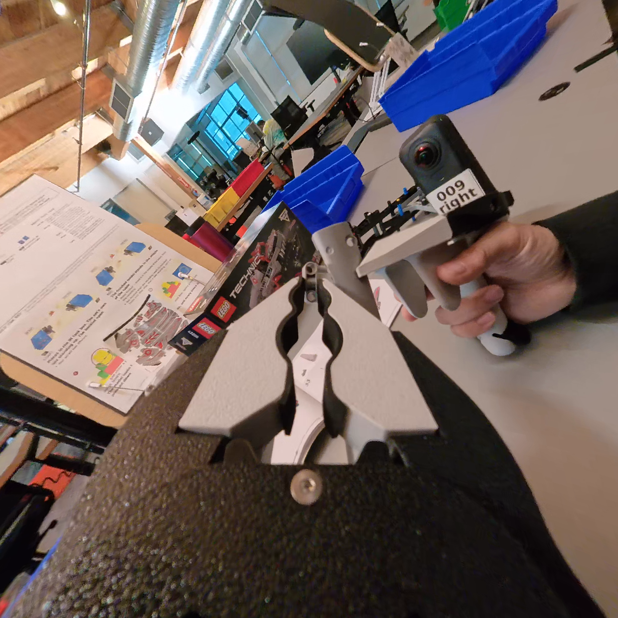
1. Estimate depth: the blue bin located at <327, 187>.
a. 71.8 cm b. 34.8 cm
a
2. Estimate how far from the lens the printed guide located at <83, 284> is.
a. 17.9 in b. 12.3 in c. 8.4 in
a
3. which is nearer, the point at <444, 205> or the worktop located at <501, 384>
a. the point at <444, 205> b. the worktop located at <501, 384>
b
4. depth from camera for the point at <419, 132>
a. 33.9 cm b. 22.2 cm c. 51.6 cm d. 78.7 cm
b
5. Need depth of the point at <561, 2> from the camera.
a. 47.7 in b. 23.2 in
b
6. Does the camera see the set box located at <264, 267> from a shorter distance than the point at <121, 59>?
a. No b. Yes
b
